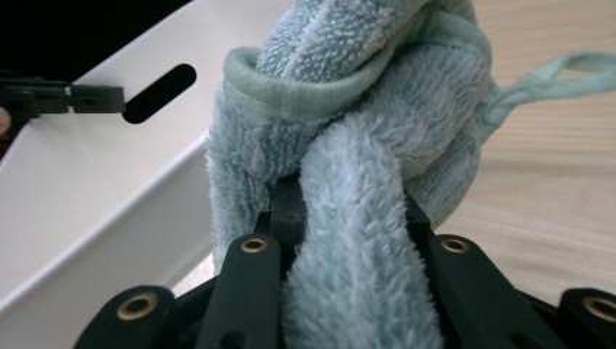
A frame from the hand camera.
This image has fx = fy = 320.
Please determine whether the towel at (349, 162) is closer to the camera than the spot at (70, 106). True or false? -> True
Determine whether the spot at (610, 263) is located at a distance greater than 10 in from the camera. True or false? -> False
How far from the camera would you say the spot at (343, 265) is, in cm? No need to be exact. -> Its depth is about 7 cm.
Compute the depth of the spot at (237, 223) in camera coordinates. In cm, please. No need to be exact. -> That's 9 cm.
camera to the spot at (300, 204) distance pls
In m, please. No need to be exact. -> I'd say 0.08 m.
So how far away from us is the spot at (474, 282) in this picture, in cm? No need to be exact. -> Depth: 6 cm.
